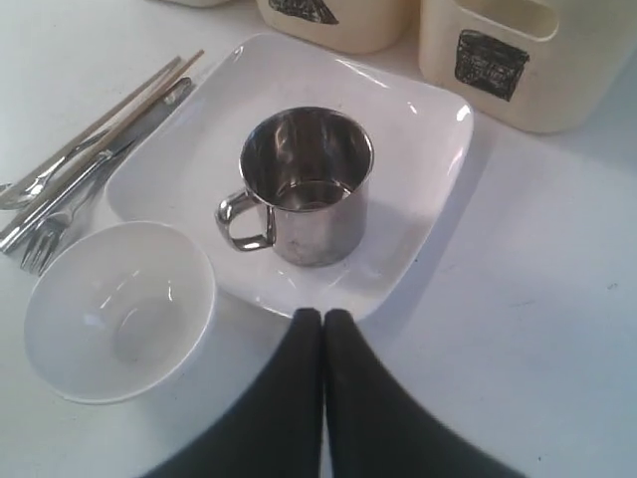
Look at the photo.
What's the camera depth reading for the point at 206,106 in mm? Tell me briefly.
433 mm from the camera.
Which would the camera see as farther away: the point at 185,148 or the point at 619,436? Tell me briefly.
The point at 185,148 is the more distant one.
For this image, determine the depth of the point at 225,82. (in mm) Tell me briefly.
About 445 mm from the camera.
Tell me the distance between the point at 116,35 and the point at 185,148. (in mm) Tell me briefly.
My estimate is 204 mm.
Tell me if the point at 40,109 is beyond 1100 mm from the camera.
No
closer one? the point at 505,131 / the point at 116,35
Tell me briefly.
The point at 505,131 is closer.
